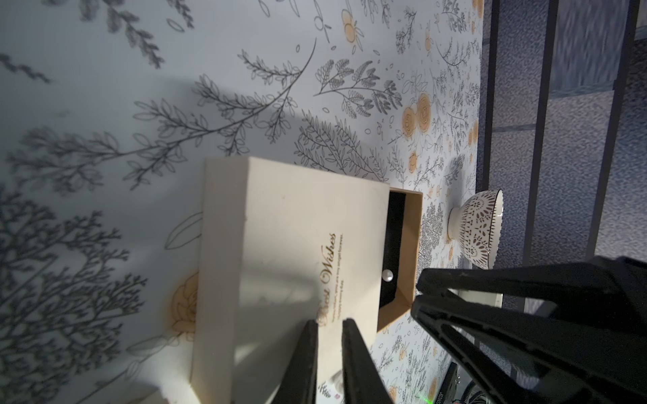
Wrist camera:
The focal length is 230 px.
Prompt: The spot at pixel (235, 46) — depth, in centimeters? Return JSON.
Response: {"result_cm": 9.7}

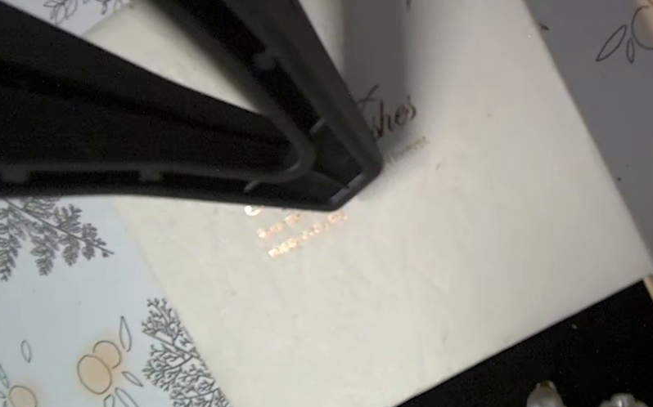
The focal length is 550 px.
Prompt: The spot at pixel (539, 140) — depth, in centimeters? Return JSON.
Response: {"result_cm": 9.7}

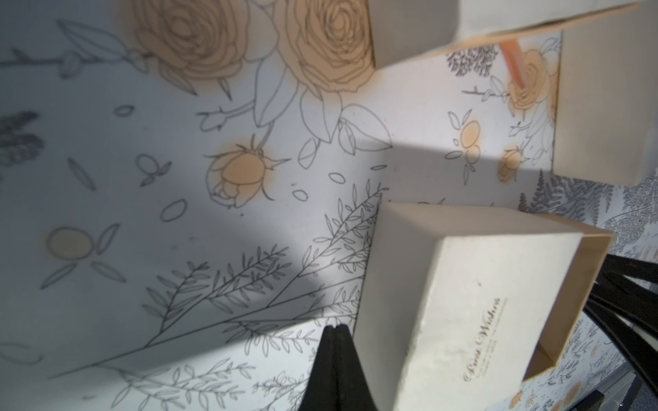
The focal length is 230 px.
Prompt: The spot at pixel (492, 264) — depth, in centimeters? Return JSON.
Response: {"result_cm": 8.5}

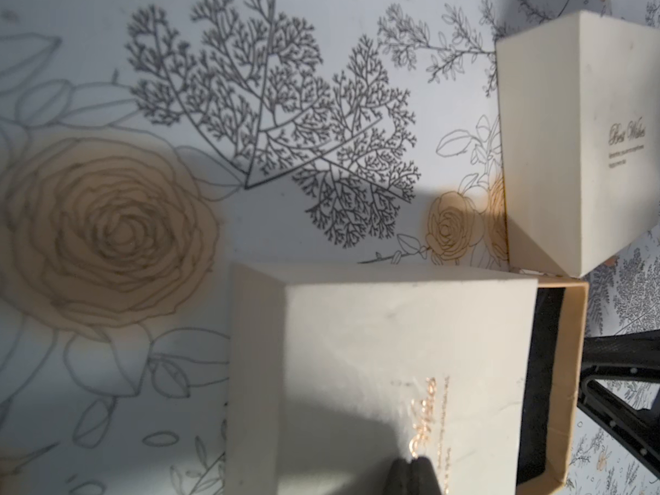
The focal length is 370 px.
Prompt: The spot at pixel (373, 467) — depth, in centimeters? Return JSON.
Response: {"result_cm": 8.8}

